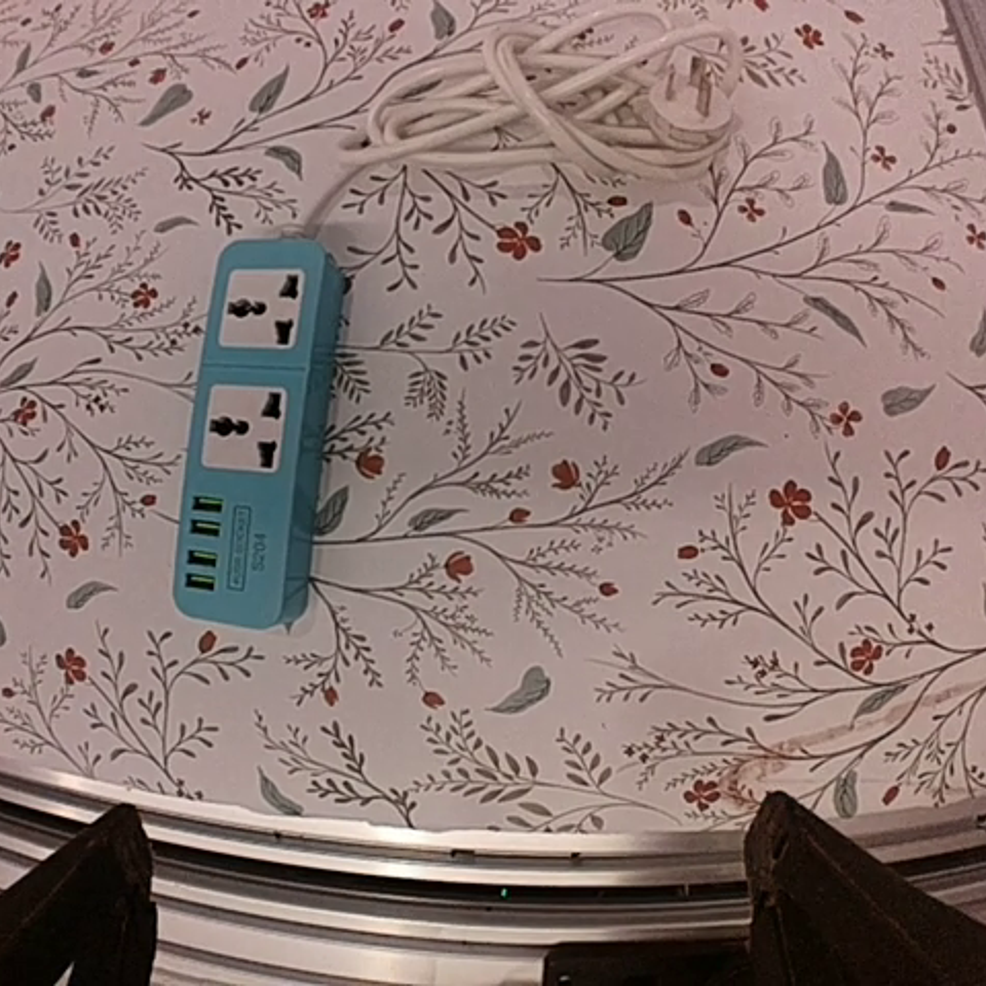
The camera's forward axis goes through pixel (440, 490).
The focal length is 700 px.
Query: Where does the blue power strip lie, in millimetres, relative to the point between the gripper's closed fingertips? Use camera axes x right, y up, z forward.
Result: (-68, 125, 179)
Query: If the gripper's fingertips are the origin and the axes are the camera's (x right, y up, z forward), what are the plug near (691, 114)'s coordinates in millimetres?
Result: (98, 201, 145)
